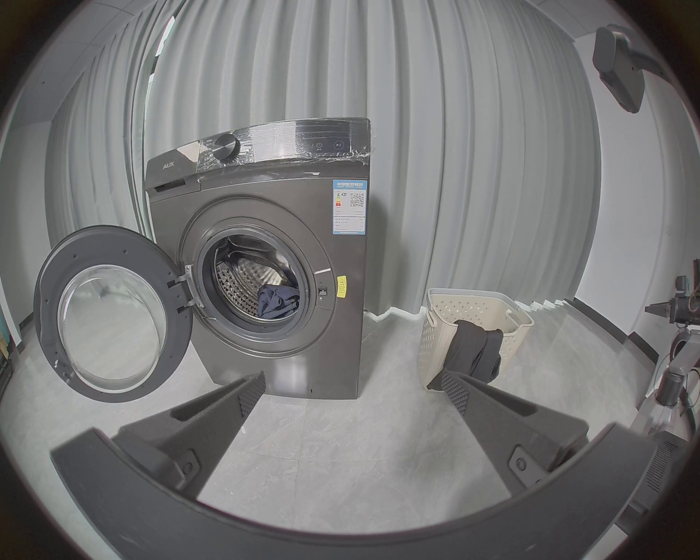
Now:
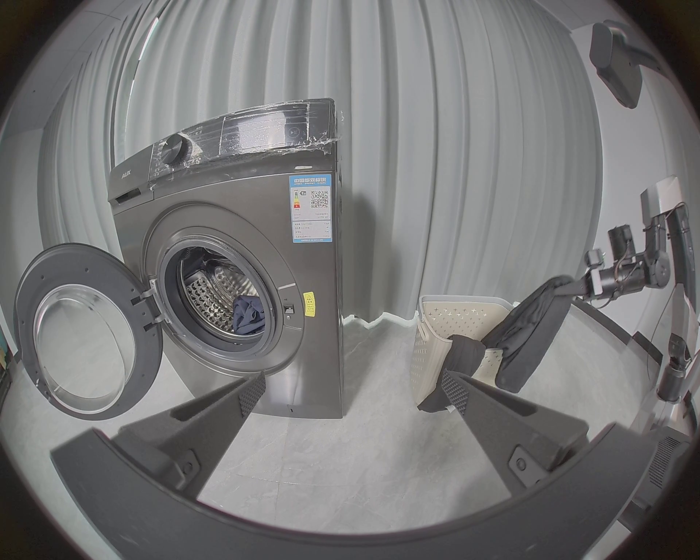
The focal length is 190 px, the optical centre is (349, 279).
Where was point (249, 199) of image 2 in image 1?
[297, 196]
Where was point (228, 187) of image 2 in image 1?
[278, 185]
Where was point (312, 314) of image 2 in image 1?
[343, 295]
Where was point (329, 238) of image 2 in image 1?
[363, 232]
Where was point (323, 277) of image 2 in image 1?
[354, 265]
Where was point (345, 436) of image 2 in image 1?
[359, 416]
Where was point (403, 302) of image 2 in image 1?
[410, 297]
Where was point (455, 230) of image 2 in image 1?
[459, 231]
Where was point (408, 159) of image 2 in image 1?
[418, 165]
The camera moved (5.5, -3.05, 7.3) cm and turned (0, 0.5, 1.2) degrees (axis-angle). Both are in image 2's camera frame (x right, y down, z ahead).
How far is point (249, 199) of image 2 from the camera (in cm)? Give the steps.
Match in image 1: (297, 196)
Lens distortion: too large to triangulate
Depth ≈ 28.0 cm
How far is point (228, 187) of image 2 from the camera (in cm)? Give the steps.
Match in image 1: (278, 185)
Lens distortion: too large to triangulate
Depth ≈ 26.8 cm
